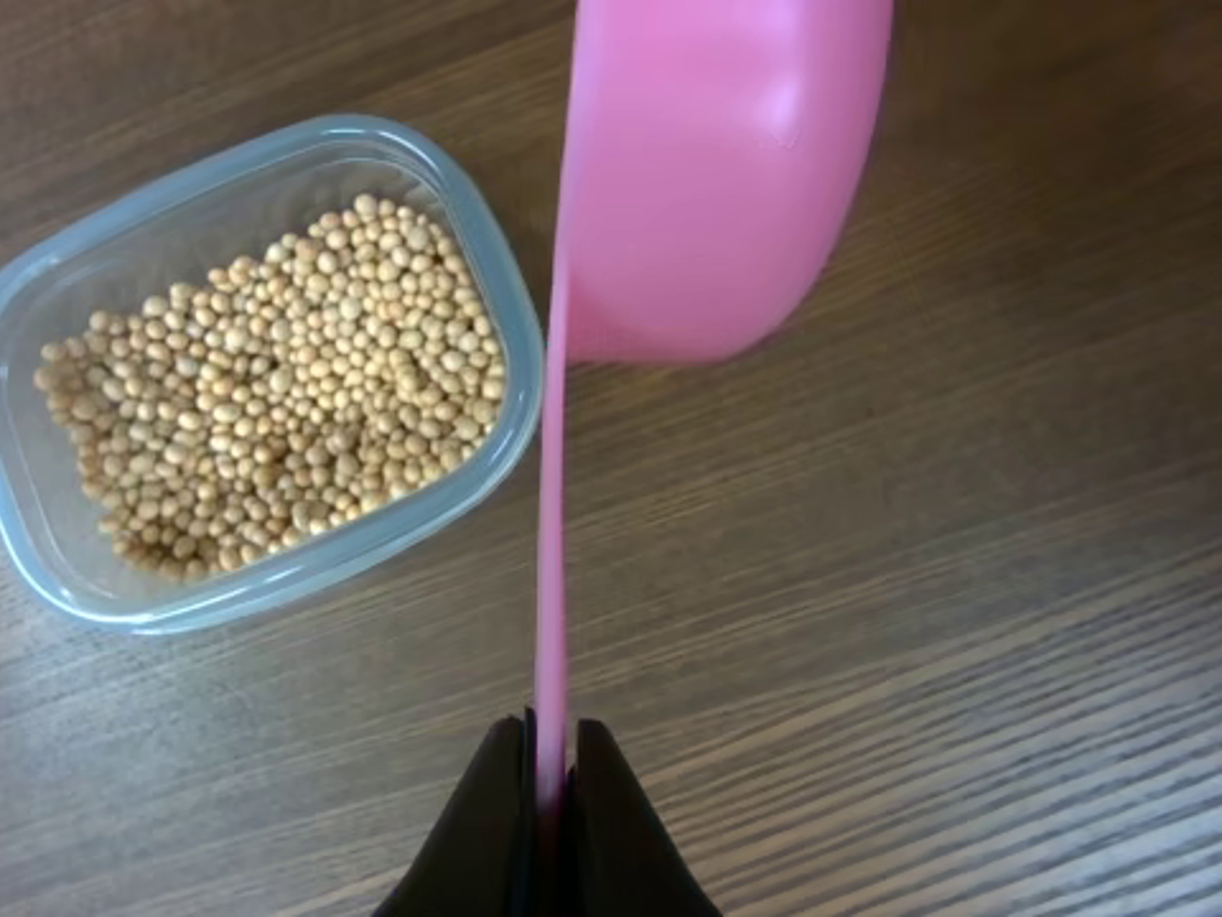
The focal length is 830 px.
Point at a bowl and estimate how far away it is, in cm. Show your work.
Pixel: (245, 194)
Edges: (155, 181), (343, 579)
Size in the image = sqrt((343 - 155)^2 + (579 - 181)^2) = 440 px
Physical size: about 12.3 cm
Depth = focal length * physical size / size in the image = 830 * 12.3 / 440 = 23.2 cm
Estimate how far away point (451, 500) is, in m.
0.220
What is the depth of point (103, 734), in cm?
29.8
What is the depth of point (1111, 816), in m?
0.266
